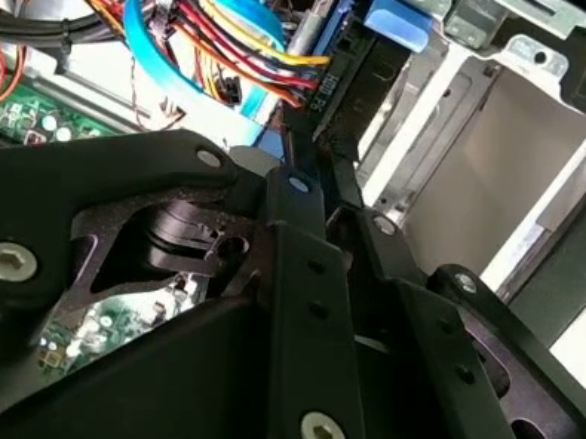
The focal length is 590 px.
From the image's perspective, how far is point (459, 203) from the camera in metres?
0.272

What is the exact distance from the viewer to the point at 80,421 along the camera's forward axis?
6.2 cm

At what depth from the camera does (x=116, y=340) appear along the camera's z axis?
0.379 m

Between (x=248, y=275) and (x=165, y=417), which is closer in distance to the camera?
(x=165, y=417)

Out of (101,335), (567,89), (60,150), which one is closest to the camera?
(60,150)

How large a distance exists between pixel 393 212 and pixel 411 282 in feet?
0.763

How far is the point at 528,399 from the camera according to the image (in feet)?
0.343

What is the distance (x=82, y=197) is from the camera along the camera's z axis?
0.273 ft

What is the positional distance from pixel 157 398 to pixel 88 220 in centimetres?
3.0

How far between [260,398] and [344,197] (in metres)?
0.070

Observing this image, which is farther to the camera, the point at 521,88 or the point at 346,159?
the point at 521,88

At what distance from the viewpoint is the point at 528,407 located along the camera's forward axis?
0.343 feet

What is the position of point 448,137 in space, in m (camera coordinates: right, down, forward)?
(0.084, -0.045, 0.320)

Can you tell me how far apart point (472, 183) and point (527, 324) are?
10.9 centimetres

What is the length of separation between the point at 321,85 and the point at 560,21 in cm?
6.0

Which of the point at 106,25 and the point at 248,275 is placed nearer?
the point at 248,275

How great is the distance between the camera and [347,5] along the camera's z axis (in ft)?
0.520

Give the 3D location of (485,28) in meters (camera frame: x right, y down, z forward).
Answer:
(0.051, -0.050, 0.154)

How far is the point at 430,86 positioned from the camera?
0.532ft

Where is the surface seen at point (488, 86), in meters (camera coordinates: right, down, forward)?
(0.101, -0.069, 0.305)

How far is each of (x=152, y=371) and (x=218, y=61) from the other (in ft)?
0.347

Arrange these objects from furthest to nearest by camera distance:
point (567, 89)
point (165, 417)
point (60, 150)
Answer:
point (567, 89) → point (60, 150) → point (165, 417)

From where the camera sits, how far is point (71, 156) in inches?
3.57
